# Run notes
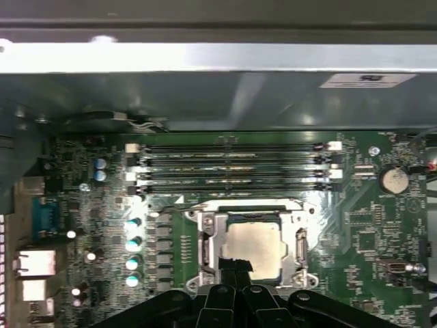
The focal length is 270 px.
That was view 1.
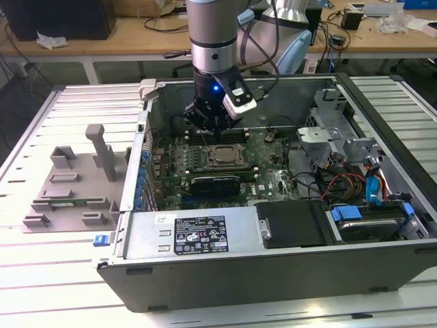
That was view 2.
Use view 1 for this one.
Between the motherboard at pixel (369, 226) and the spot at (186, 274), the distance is 15.1 centimeters.
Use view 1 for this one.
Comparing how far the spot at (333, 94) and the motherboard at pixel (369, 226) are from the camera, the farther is the motherboard at pixel (369, 226).
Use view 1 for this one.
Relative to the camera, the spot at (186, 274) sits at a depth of 21.1 centimeters.
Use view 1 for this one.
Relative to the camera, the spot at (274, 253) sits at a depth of 20.6 centimeters.
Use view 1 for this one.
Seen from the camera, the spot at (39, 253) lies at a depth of 17.8 centimeters.
